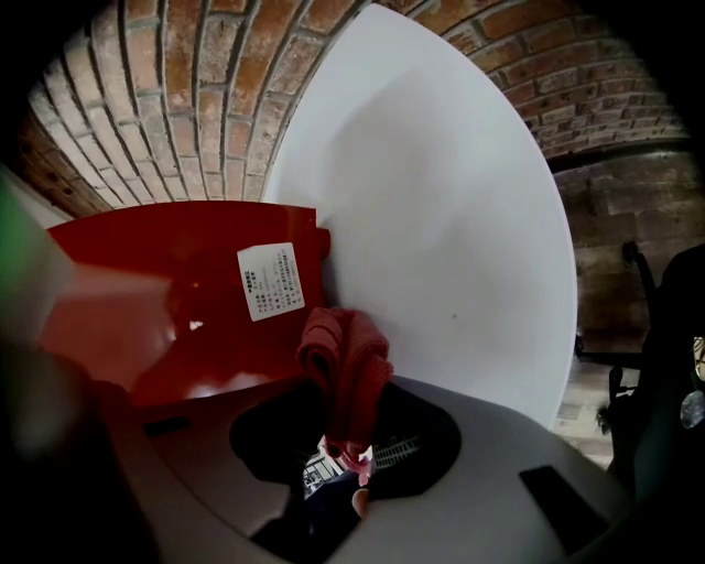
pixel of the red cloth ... (347, 369)
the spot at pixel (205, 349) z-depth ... 0.083 m
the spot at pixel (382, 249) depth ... 0.110 m
